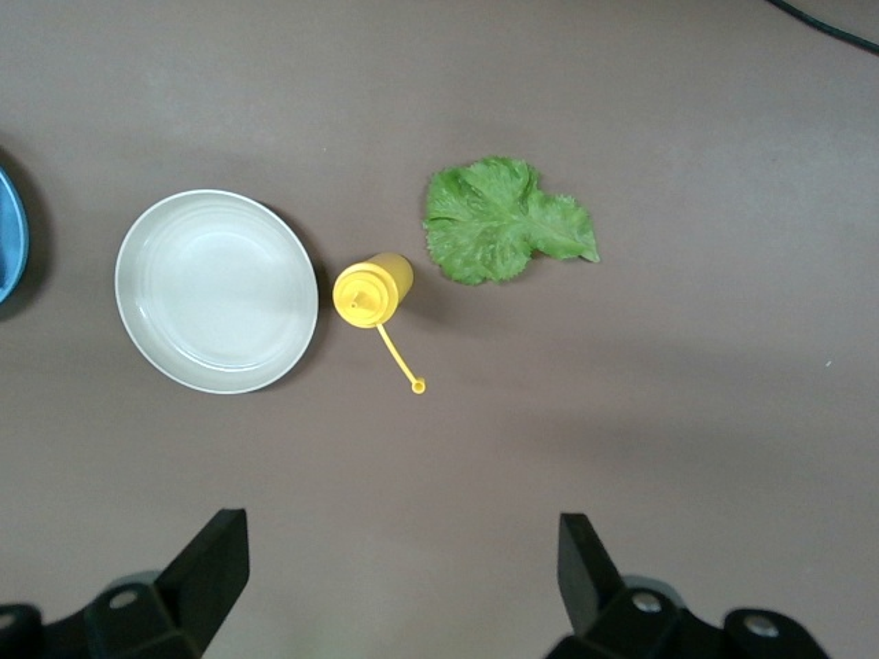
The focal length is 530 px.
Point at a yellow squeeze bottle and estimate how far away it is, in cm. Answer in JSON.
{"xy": [371, 288], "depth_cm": 37.3}
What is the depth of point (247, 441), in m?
0.569
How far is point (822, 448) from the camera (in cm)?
54.3
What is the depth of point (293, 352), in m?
0.523
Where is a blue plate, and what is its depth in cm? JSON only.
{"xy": [14, 223], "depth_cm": 51.4}
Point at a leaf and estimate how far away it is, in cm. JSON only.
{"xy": [489, 218], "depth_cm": 49.4}
